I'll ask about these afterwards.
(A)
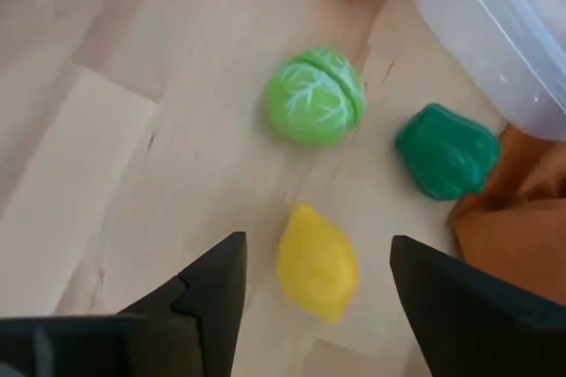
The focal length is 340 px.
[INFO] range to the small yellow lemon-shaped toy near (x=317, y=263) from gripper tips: 6.0cm
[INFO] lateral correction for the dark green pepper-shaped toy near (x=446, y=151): right by 7.8cm
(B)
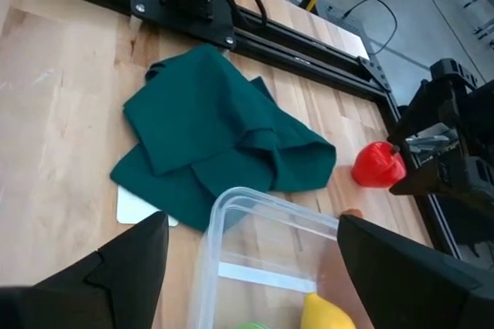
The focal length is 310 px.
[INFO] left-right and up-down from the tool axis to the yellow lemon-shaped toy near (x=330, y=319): right by 7.3cm; down by 13.5cm
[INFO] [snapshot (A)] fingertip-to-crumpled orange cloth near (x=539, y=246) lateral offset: right by 13.2cm
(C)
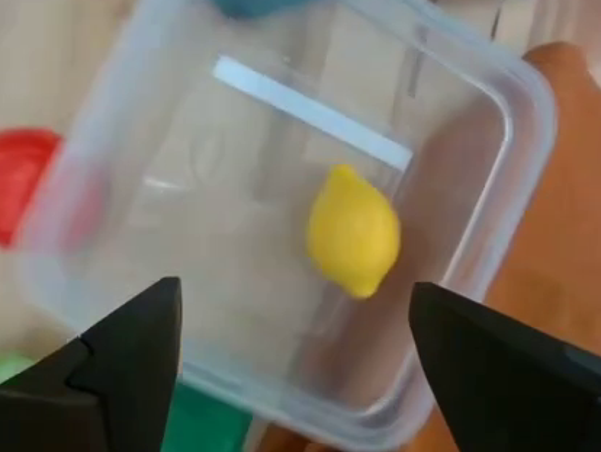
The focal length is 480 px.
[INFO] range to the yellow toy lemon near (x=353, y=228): 21.7cm
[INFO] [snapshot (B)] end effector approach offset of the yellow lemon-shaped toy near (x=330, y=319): 9.1cm
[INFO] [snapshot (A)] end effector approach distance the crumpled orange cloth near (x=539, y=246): 7.2cm
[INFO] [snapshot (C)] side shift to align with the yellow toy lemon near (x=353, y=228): right by 3.7cm
